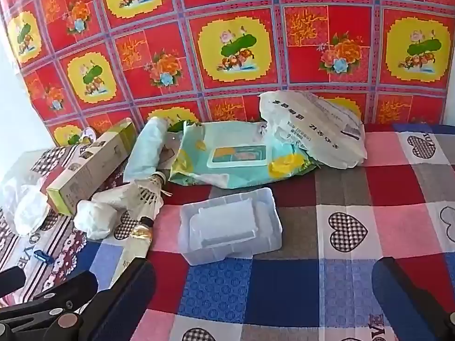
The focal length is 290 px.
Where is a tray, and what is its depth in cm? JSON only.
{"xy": [230, 227], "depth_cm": 30.8}
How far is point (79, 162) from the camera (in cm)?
39.3
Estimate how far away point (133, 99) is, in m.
0.490
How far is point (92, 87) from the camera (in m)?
0.475
